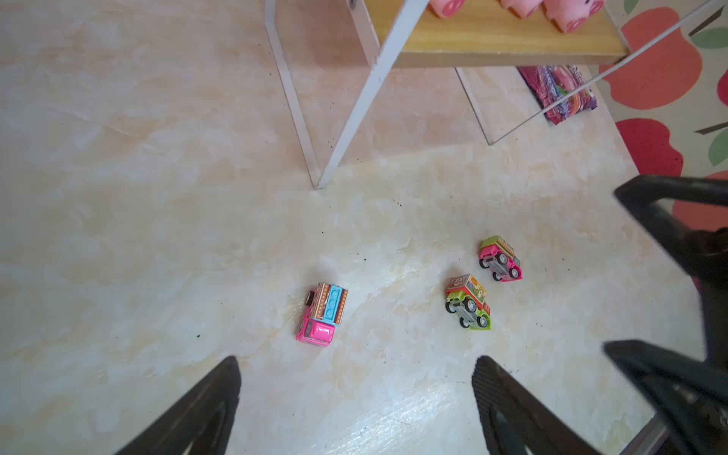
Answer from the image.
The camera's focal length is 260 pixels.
1. How far is it, along the gripper's heading, from the fingertips to the pink car seen at x=317, y=332, in cm?
around 8.6 centimetres
2. How far to the left or right of where the gripper is pointing is the pink car seen at x=317, y=332, in cm?
left by 3.2 centimetres
